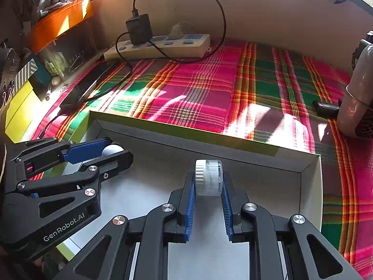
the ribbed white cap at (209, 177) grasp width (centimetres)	1.8
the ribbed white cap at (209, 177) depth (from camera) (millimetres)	102
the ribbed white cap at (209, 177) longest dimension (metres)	0.026
